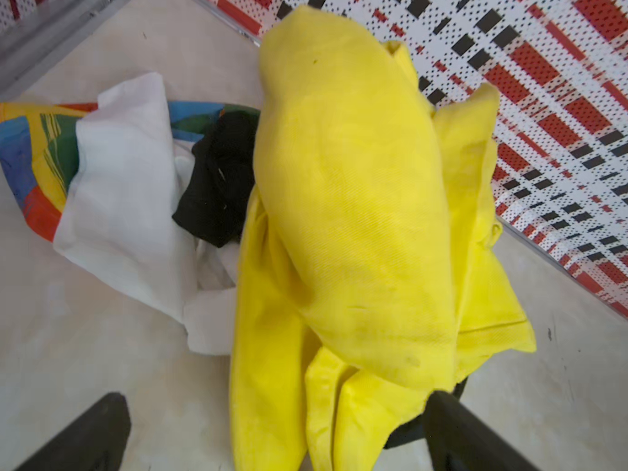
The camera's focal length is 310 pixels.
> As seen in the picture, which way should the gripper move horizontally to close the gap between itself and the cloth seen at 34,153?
left
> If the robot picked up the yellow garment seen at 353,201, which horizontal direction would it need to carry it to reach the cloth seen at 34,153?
left
